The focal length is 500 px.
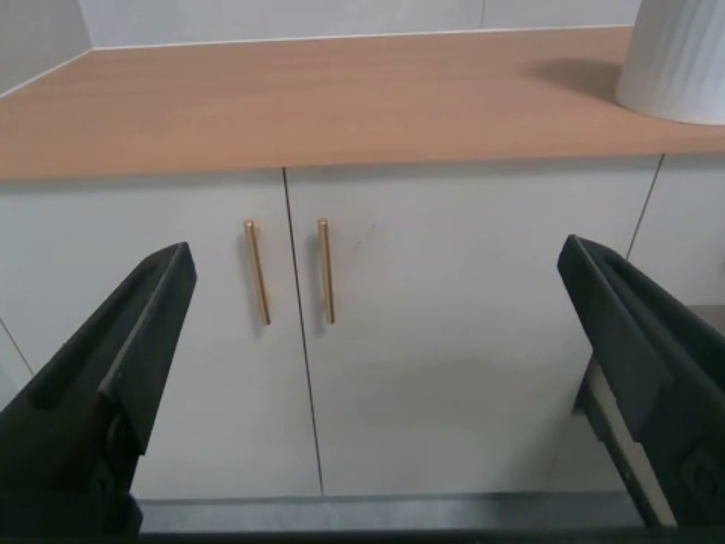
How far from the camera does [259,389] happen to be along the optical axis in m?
0.710

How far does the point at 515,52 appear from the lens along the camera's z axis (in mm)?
824

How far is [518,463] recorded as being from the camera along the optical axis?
2.814 feet

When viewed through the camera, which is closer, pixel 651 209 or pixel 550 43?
pixel 651 209

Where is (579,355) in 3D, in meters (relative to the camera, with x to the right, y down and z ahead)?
(0.304, 0.117, 0.699)

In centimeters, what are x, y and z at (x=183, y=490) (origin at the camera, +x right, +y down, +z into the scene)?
(-32.2, 39.3, 86.7)

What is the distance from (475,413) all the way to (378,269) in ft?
1.064

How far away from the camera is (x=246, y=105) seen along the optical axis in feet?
2.027

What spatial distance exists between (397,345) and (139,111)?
451mm

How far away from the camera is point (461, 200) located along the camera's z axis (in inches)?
21.19

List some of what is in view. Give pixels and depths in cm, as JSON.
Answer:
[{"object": "holder", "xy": [707, 61], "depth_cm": 48.6}]

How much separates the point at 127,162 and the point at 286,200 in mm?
163

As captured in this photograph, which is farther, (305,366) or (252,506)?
(252,506)

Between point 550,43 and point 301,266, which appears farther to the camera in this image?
point 550,43

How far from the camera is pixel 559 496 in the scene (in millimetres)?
975

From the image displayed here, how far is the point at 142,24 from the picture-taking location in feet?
3.025

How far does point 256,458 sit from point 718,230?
73.3 cm

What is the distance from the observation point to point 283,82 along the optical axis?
70.4 cm
